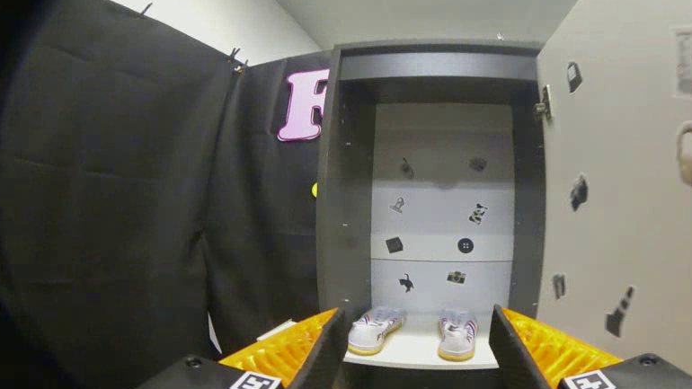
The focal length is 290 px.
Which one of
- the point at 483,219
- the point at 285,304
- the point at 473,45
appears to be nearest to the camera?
the point at 473,45

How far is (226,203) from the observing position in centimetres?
90.5

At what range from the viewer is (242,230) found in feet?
2.886

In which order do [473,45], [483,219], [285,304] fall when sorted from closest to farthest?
[473,45] < [483,219] < [285,304]

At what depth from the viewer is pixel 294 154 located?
863mm

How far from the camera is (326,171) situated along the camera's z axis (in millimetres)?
468

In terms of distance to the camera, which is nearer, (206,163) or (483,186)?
(483,186)

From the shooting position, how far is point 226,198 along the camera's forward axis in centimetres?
90.5

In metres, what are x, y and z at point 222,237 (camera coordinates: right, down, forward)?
(-0.413, 0.155, 0.901)

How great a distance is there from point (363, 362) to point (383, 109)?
62.3cm

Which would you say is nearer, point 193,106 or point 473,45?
point 473,45

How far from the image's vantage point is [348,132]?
542 millimetres

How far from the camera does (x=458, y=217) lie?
61.9 cm

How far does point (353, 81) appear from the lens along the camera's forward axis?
19.43 inches

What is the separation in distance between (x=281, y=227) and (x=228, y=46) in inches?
39.81

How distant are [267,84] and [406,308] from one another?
0.905m

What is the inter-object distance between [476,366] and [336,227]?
35.7 cm

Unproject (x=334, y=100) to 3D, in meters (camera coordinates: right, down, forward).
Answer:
(-0.026, -0.183, 0.483)

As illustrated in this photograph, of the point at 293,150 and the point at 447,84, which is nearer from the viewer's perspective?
the point at 447,84

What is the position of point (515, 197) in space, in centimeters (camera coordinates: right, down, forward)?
(37.0, 0.7, 57.3)

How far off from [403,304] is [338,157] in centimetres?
41.7

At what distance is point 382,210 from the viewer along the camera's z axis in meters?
0.672

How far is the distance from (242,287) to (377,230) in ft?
1.732
